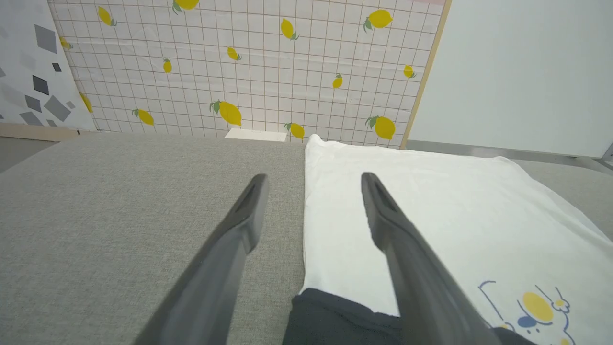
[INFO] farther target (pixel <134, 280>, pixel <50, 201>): pixel <50, 201>
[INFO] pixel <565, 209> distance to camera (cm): 30
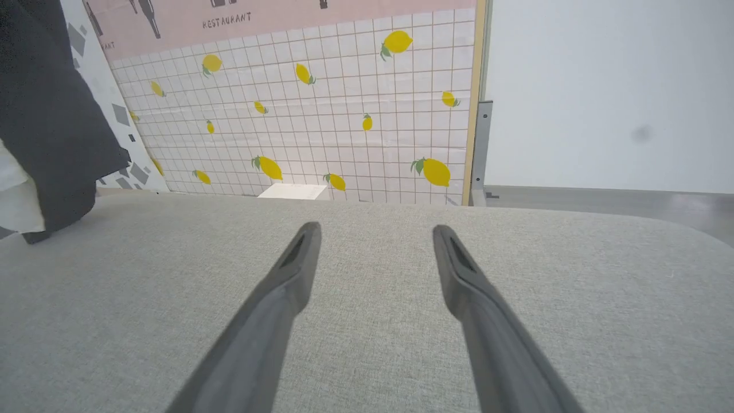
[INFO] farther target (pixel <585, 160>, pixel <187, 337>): pixel <585, 160>
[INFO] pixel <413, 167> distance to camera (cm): 82
